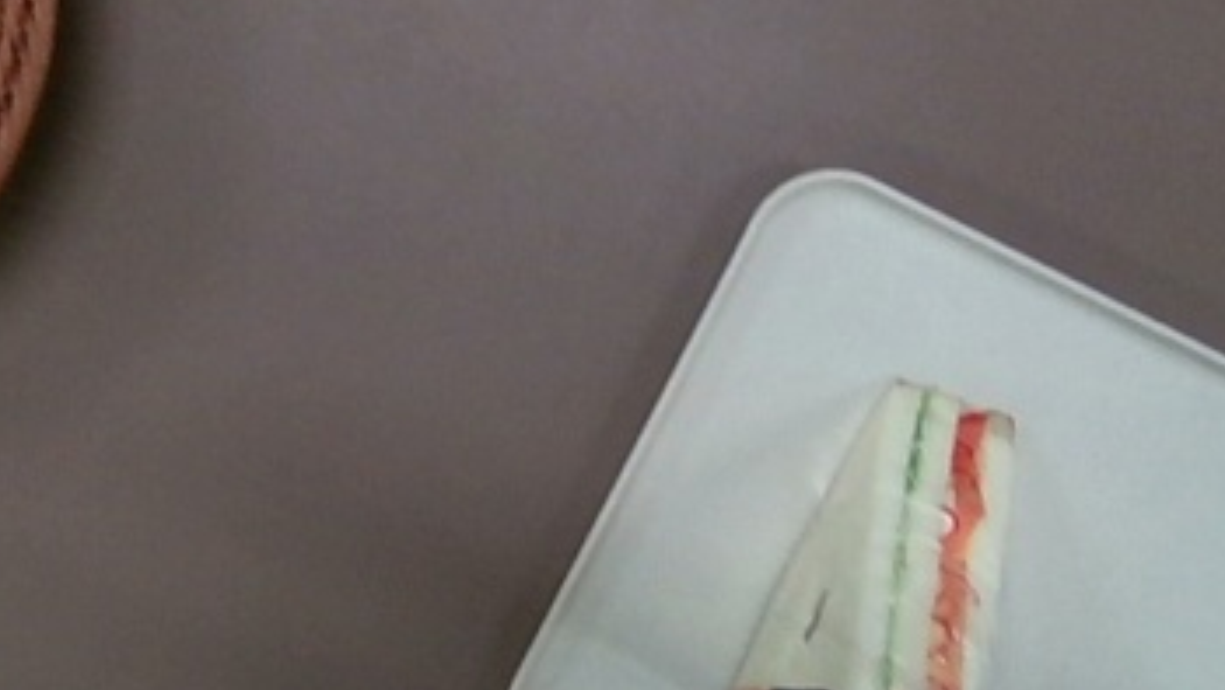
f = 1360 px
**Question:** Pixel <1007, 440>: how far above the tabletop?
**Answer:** about 1.6 centimetres

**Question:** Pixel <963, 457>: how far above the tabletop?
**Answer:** about 2.8 centimetres

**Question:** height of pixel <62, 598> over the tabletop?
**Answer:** about 0.0 centimetres

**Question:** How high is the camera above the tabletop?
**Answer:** about 52.5 centimetres

